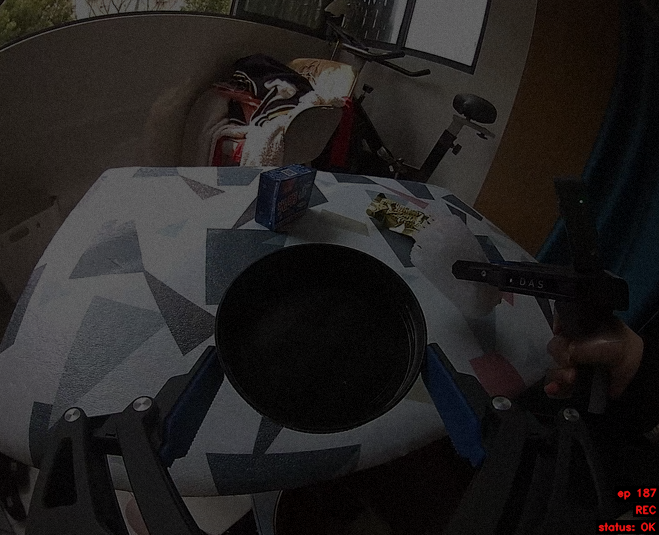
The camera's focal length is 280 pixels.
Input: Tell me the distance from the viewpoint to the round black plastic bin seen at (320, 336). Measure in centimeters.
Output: 13.8cm.
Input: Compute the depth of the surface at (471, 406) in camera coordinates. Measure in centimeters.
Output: 7.5cm.
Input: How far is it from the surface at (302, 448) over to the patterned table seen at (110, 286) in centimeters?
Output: 26.6cm.
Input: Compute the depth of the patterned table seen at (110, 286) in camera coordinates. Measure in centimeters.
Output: 24.4cm.
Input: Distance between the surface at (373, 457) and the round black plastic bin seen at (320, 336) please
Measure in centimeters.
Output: 13.7cm.
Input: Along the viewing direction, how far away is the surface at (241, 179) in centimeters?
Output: 51.9cm.
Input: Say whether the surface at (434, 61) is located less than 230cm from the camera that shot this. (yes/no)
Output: Yes.
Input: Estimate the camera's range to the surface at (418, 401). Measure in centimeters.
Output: 22.9cm.
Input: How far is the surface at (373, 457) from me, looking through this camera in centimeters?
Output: 18.7cm.
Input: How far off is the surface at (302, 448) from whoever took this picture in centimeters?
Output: 17.9cm.
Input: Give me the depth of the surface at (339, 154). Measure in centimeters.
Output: 117.5cm.
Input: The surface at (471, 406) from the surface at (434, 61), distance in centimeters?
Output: 168.3cm.
